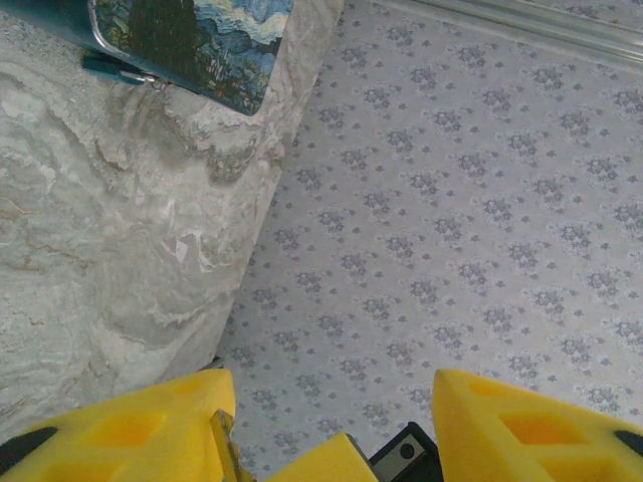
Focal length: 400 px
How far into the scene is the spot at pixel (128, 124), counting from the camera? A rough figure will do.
It's roughly 29 centimeters from the lens.
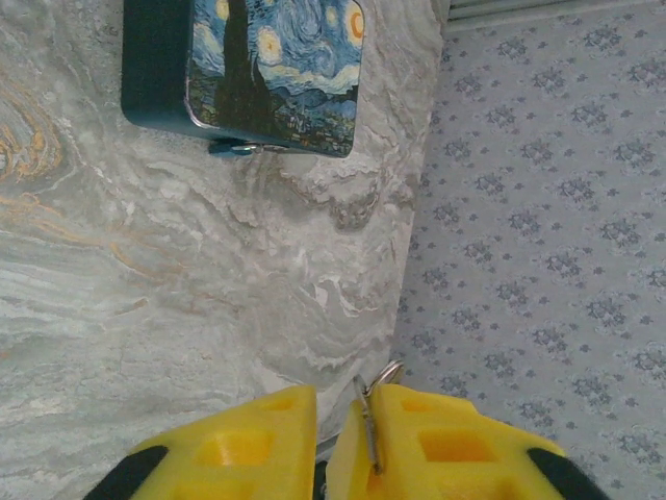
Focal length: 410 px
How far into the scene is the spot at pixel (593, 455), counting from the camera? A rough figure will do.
It's roughly 58 centimeters from the lens.
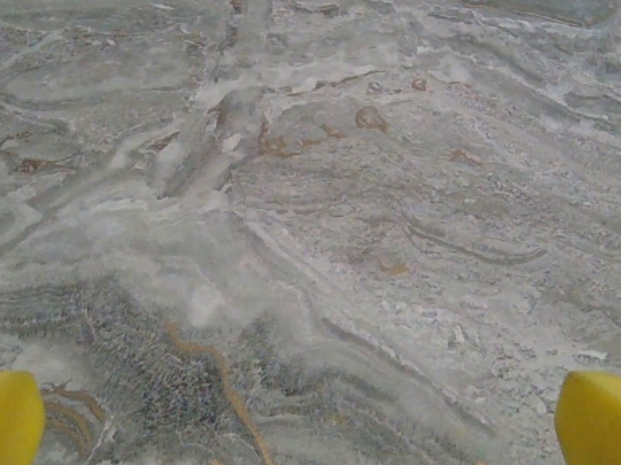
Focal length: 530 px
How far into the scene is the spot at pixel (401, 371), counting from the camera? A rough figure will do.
It's roughly 17 centimeters from the lens.
